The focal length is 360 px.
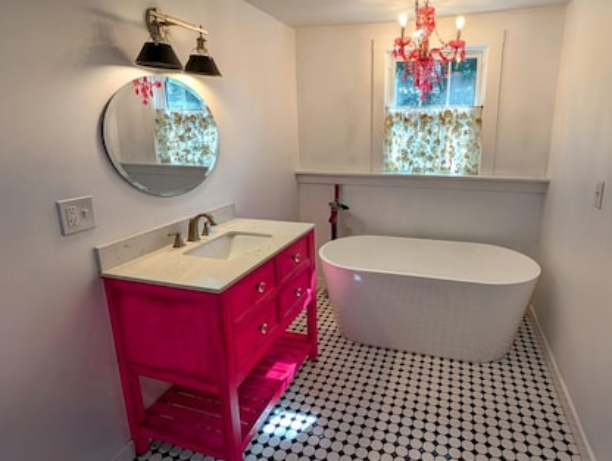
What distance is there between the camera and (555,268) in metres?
2.14

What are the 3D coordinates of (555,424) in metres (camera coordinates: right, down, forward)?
(1.26, 0.97, 1.72)

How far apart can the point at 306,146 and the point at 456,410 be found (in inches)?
87.9

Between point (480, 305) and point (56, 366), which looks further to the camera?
point (480, 305)

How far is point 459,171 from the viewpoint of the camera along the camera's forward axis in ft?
8.88

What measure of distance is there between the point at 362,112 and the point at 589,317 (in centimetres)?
206

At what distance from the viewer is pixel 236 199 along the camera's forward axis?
2322 mm

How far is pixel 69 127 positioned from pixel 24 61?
9.2 inches

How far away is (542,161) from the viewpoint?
247cm

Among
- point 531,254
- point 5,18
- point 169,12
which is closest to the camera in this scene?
point 5,18

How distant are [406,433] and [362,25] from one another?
273 centimetres

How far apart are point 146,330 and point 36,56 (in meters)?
1.06

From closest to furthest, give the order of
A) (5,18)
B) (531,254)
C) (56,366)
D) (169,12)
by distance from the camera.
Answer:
(5,18)
(56,366)
(169,12)
(531,254)

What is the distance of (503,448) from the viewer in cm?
164

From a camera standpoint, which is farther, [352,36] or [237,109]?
[352,36]

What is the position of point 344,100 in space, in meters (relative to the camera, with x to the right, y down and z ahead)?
(0.34, -1.08, 2.86)

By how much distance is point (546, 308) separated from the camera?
2.29m

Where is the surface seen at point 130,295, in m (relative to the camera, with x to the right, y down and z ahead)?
(-0.70, 0.25, 1.56)

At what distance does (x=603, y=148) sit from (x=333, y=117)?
1.94m

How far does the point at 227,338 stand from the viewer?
1.42 meters

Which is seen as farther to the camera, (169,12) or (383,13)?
(383,13)

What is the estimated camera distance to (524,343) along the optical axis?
236 cm

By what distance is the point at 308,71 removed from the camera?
2893mm
